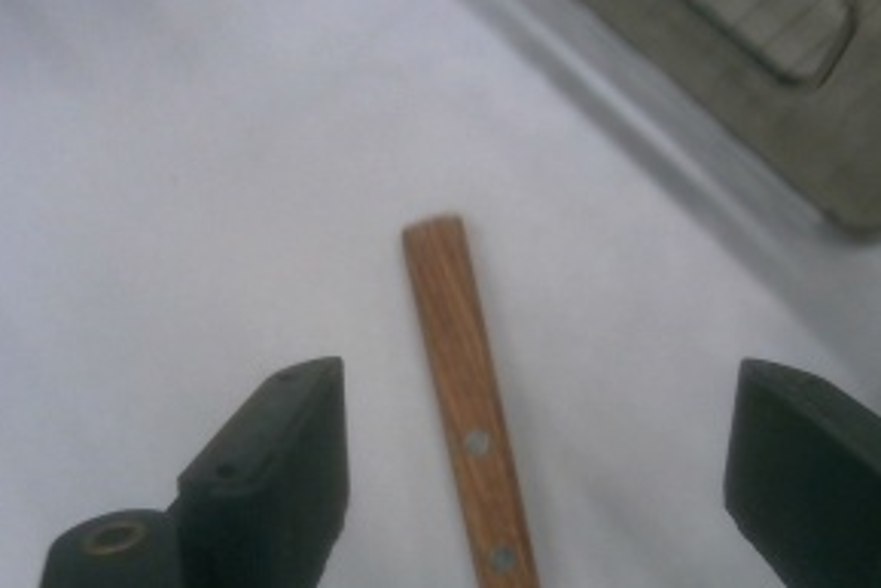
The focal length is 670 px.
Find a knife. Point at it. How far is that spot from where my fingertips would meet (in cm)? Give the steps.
Where the fingertips would meet: pixel (530, 395), depth ≈ 11.2 cm
Knife: pixel (440, 269), depth ≈ 17.2 cm
Ahead = object depth - fingertip depth = 17.2 - 11.2 = 6.0 cm
Right of the fingertips ≈ -1.8 cm
Down from the fingertips ≈ -2.9 cm
Straight-line distance = √(ahead² + right² + down²) = √(6.0² + (-1.8)² + (-2.9)²) = 6.9 cm
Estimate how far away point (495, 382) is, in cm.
16.2
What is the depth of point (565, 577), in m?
0.16
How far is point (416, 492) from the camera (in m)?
0.17
